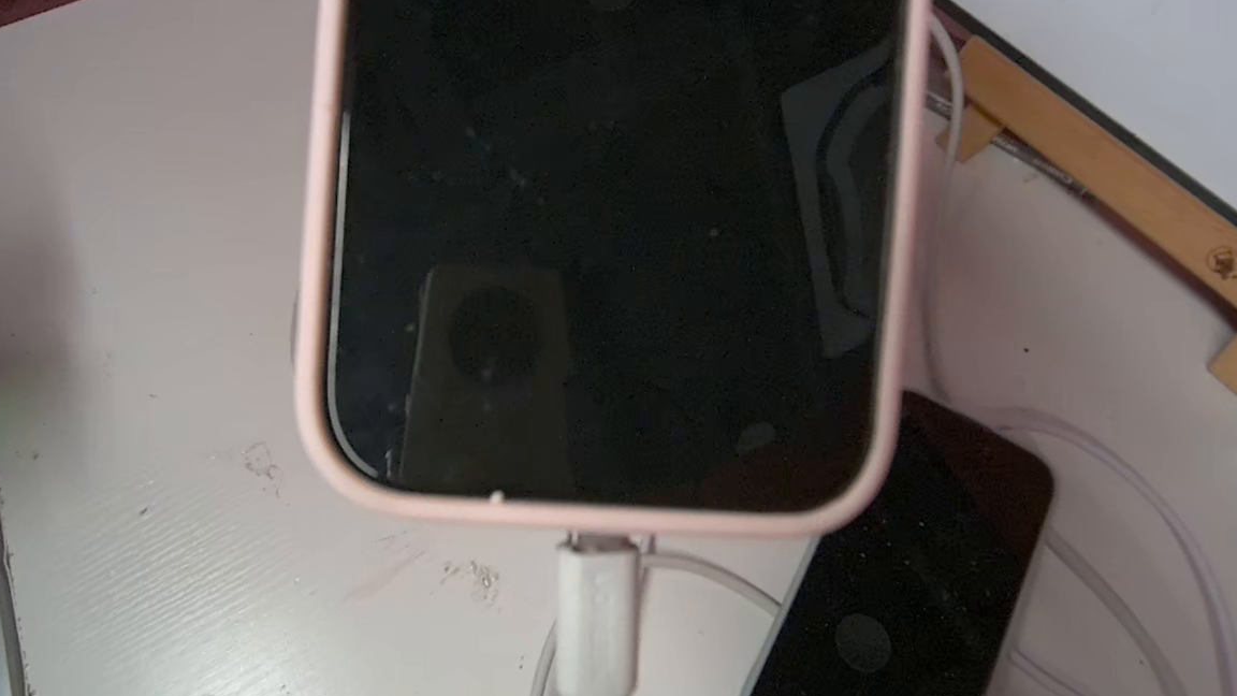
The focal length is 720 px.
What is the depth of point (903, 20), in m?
0.085
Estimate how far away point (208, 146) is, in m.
0.391
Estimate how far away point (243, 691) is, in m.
0.276
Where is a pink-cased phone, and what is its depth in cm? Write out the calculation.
Location: (606, 170)
Endpoints: (315, 106), (919, 135)
Size in pixels = √((919 − 315)² + (135 − 106)²) = 605 px
Real size ≈ 7.0 cm
Depth = focal length × real size / size in pixels = 720 × 7.0 / 605 = 8.3 cm
